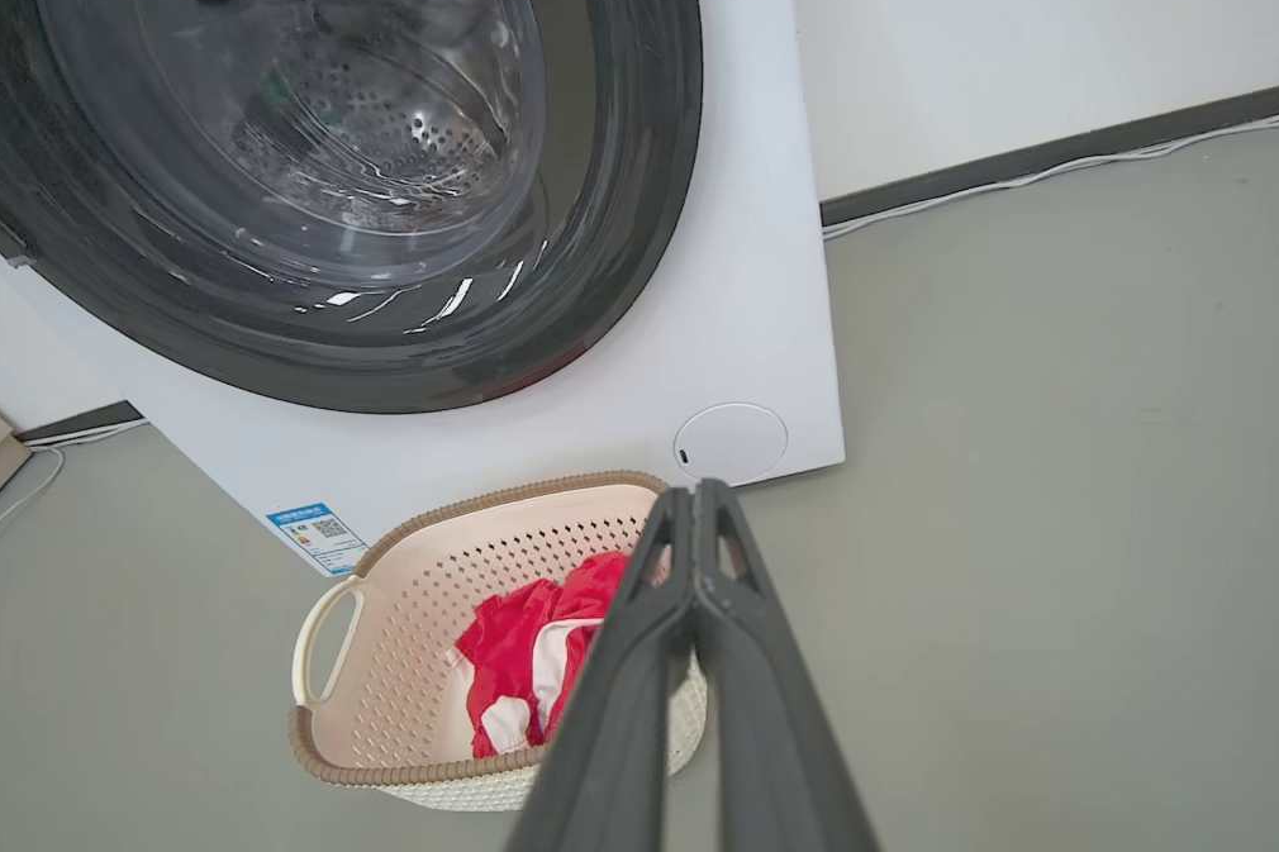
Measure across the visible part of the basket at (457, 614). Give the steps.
Real span ≈ 25.7 cm
Edges: (379, 789), (514, 489)
Span in the image = sqrt((514 - 379)^2 + (789 - 489)^2) = 329 px
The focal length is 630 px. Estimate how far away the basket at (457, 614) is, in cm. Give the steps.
Distance from the camera = focal length * real span / span in the image = 630 * 25.7 / 329 = 49.2 cm
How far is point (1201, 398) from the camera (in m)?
0.599
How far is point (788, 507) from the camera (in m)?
0.655
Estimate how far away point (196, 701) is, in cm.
70.4
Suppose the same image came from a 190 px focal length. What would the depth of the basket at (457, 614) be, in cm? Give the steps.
Distance from the camera = focal length * real span / span in the image = 190 * 25.7 / 329 = 14.8 cm
